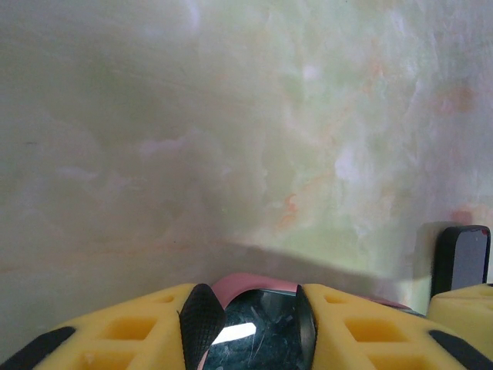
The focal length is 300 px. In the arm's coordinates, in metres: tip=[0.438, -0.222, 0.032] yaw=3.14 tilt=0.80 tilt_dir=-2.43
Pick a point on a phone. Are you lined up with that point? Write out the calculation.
Phone: pixel (255, 327)
Going straight down, the gripper lands at: (239, 275)
Error right in the image: about 0.005 m
Error up in the image: about -0.019 m
Image right, in the arm's axes = (cos(yaw), sin(yaw)) = (cos(3.14), sin(3.14)) = (-1.000, 0.002)
Image up, in the arm's axes = (-sin(yaw), cos(yaw)) = (-0.002, -1.000)
Move = error right * image right + error up * image up = 0.005 * (-1.000, 0.002) + (-0.019) * (-0.002, -1.000) = (-0.005, 0.019) m
Goal = tip + move = (0.438, -0.222) + (-0.005, 0.019) = (0.433, -0.203) m
Length of the move = sqrt((-0.005)^2 + 0.019^2) = 0.01965 m
Lined up (within 0.02 m)? 0.01965 < 0.02, so yes
